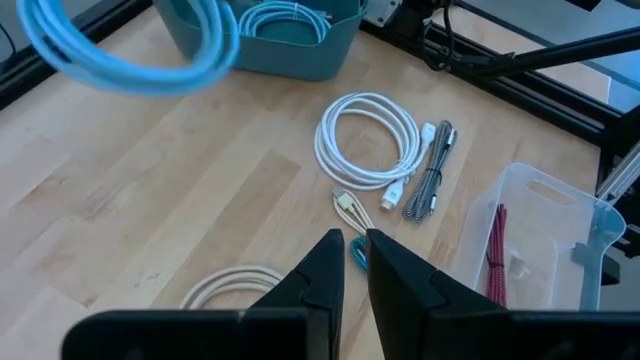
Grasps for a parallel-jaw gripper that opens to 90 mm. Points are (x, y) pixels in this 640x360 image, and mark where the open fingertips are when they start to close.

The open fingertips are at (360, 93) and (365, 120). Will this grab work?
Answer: Yes

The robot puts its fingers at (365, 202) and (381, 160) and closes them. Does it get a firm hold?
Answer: Yes

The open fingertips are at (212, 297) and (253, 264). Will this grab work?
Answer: No

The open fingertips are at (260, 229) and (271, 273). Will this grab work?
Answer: No

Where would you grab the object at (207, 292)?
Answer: [[228, 258], [234, 302]]

